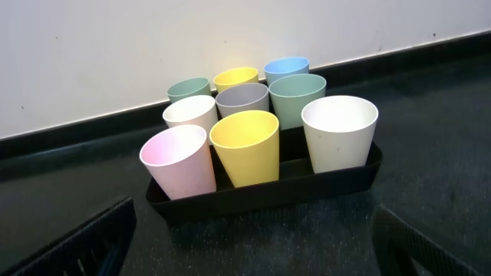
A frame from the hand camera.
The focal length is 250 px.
Operator: To centre the white cup near column 340, row 117, which direction would be productive to pan, left or right?
Robot: right
Operator: Which way would a fan aimed from the white cup near column 340, row 117 at the yellow cup near column 244, row 136 push the air, right or left as seen by the camera?
Robot: left
